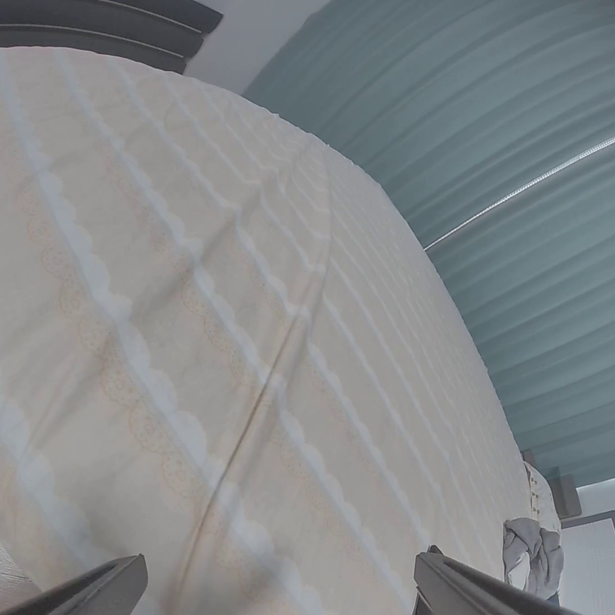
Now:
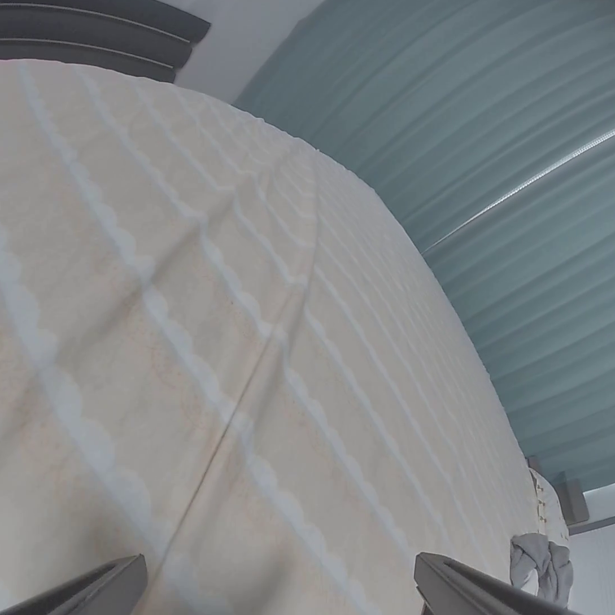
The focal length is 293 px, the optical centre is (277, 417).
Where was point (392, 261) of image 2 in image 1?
[397, 256]
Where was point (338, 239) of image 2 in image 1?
[349, 232]
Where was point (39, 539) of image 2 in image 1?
[115, 466]
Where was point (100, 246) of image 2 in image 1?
[155, 227]
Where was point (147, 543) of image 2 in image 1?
[202, 477]
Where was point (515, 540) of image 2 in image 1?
[508, 524]
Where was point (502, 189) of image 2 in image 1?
[506, 189]
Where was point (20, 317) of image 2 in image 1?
[94, 281]
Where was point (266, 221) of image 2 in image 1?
[287, 214]
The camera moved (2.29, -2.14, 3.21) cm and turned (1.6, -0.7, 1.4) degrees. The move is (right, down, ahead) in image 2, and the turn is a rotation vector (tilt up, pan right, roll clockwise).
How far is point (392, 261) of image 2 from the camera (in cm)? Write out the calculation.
Match in image 1: (397, 256)
Lens distortion: too large to triangulate
Depth ≈ 61.2 cm
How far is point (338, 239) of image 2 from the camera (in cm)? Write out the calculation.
Match in image 1: (349, 232)
Lens distortion: too large to triangulate
Depth ≈ 42.4 cm
